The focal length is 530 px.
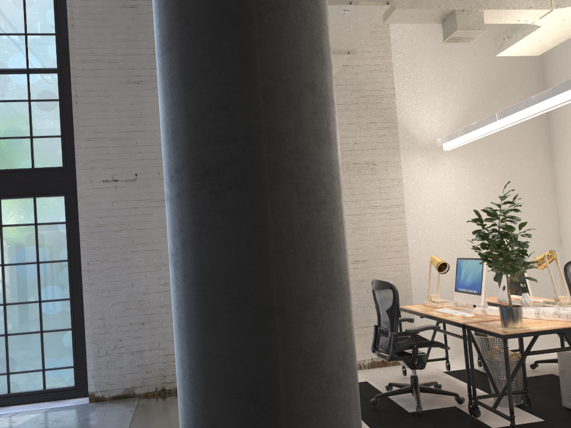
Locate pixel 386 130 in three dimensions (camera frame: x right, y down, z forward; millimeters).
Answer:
(1186, -983, 6226)

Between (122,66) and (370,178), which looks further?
(370,178)

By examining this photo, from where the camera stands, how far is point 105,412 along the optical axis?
199 inches

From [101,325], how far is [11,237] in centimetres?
140

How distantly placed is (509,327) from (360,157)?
2836 mm

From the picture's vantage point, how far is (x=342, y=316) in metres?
1.43

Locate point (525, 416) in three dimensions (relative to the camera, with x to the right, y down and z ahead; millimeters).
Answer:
(1858, 1575, 4109)

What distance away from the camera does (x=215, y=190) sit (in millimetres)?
1350

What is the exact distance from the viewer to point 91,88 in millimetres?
5672

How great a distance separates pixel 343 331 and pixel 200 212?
1.64 ft

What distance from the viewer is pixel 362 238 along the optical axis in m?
6.08

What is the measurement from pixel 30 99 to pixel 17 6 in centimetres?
106

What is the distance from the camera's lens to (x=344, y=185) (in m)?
6.09

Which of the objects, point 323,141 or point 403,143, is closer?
point 323,141

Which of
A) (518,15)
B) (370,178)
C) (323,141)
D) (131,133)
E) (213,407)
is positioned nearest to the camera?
(213,407)

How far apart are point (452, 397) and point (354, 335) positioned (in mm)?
3707

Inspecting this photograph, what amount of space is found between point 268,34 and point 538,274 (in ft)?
19.9

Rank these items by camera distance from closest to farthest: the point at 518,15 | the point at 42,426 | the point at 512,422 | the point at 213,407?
the point at 213,407
the point at 512,422
the point at 518,15
the point at 42,426

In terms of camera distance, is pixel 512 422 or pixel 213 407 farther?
pixel 512 422

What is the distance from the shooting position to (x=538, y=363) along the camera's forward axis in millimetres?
5375

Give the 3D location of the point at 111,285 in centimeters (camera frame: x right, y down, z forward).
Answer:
(-184, 75, 556)

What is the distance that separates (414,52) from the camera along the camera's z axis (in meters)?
6.36

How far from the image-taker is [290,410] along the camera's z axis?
131cm
